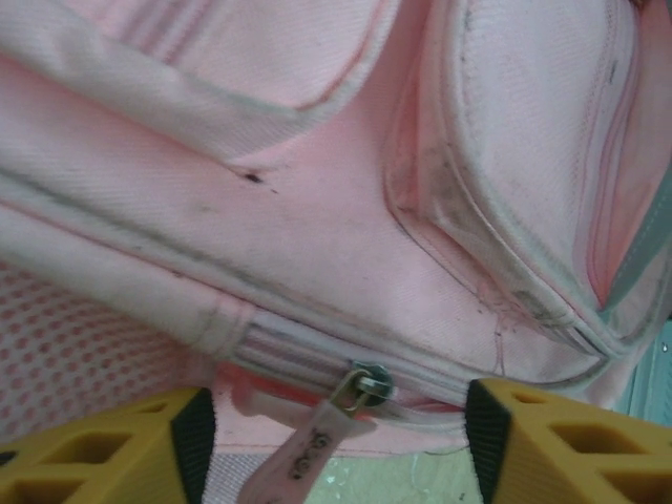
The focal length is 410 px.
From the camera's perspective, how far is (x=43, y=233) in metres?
0.061

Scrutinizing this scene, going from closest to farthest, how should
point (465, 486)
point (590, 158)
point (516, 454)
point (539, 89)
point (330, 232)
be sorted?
point (516, 454) < point (330, 232) < point (539, 89) < point (590, 158) < point (465, 486)

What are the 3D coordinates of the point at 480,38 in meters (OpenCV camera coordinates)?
(0.036, -0.051, 0.098)

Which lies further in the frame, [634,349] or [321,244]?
[634,349]

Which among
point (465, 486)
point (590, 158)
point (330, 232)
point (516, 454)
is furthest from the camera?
point (465, 486)

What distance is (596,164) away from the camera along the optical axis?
149 mm

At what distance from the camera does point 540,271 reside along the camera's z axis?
10.4 cm

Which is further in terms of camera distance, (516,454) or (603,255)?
(603,255)

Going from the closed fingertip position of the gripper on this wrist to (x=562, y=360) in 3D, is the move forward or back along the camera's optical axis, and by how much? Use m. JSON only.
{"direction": "forward", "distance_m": 0.058}

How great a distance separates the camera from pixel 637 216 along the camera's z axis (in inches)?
5.80

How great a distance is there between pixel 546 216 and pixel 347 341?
2.76 inches

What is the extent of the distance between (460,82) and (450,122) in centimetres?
1.0

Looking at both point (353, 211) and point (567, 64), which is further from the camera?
point (567, 64)

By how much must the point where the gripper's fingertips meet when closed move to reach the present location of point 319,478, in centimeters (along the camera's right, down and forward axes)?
(-0.6, 5.6, 6.7)

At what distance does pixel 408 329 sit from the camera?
102 mm

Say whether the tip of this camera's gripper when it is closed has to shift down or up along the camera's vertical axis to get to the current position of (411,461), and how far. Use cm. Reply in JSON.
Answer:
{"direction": "down", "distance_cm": 6.5}

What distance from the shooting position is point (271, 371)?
86 mm

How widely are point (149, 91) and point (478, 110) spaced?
70 millimetres

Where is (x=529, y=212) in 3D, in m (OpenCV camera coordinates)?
(0.053, -0.010, 0.110)

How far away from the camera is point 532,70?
0.400 feet

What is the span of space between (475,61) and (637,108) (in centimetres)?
12.0

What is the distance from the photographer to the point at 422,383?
106 mm

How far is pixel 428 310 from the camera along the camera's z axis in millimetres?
108

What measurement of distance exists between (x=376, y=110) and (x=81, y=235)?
2.64 inches

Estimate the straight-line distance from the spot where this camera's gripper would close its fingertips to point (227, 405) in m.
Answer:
0.026

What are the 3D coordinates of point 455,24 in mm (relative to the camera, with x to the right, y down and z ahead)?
(28, -51, 92)
